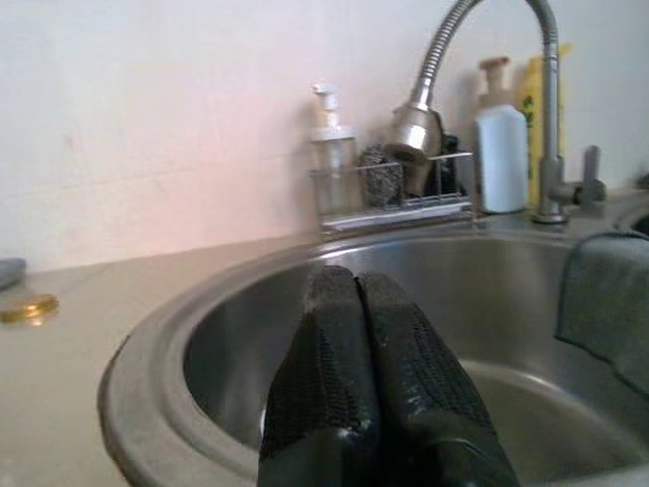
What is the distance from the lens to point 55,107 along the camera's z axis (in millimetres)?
526

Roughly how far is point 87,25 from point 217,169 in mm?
227

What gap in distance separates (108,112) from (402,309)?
565mm

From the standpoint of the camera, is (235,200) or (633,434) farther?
(235,200)

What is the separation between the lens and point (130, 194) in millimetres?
553

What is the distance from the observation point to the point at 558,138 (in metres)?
0.45

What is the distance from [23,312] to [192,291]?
0.16 meters

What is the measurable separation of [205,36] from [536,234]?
0.45m

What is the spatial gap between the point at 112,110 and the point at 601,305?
0.57 metres

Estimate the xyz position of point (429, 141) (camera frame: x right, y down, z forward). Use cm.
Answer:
(8.1, -7.8, 32.4)

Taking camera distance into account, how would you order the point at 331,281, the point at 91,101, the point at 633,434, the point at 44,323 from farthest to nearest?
1. the point at 91,101
2. the point at 44,323
3. the point at 633,434
4. the point at 331,281

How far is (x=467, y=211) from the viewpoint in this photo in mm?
510

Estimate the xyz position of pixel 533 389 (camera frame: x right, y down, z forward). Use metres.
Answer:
(0.209, 0.147, 0.418)

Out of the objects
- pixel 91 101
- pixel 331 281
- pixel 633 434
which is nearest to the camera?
pixel 331 281

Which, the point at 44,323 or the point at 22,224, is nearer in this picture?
the point at 44,323

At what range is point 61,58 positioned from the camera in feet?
1.69

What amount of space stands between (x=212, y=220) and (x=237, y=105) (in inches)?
6.04

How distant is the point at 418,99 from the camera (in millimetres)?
331

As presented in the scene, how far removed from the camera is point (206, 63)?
20.47 inches

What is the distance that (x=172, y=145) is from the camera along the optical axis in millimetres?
541

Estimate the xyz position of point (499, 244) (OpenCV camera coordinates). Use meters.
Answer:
(0.188, 0.001, 0.451)

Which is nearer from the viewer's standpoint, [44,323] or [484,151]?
[44,323]

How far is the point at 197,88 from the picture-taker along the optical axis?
1.726ft
